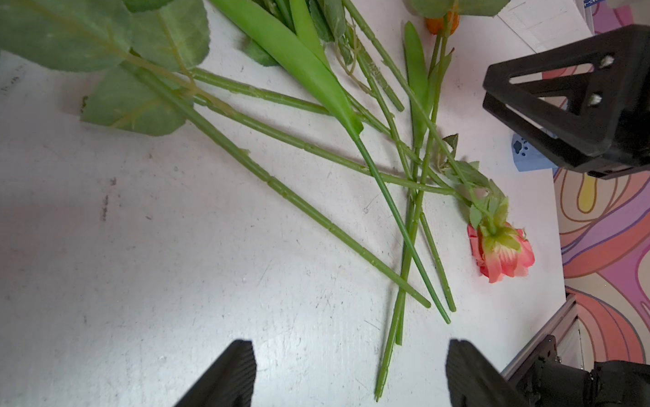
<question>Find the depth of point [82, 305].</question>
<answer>0.135 m.</answer>
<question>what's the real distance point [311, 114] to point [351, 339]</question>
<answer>0.153 m.</answer>
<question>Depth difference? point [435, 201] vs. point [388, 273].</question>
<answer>0.073 m.</answer>
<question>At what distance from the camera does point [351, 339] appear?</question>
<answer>0.226 m.</answer>
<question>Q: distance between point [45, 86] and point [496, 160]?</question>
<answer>0.452 m.</answer>
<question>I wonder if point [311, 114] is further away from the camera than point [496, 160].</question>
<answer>Nope.</answer>
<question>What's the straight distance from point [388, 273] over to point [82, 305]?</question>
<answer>0.177 m.</answer>
